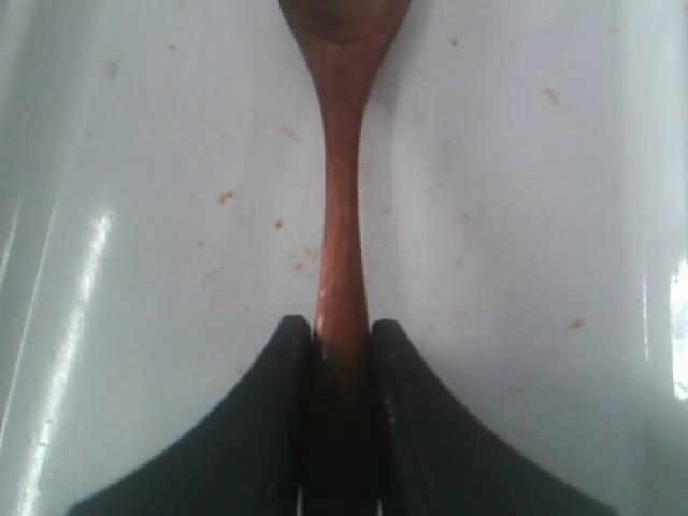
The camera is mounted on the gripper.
Who's farther from the camera here, the spot at [570, 285] or the spot at [273, 375]?
Answer:
The spot at [570, 285]
Along the viewing direction, how far away is the spot at [532, 311]? Round it.
Answer:
Approx. 6 in
Estimate depth: the spot at [132, 143]. Round it.
Answer:
Approx. 6 in
what is distance of the spot at [298, 204] to the camera
Round it.
Answer:
Approx. 6 in
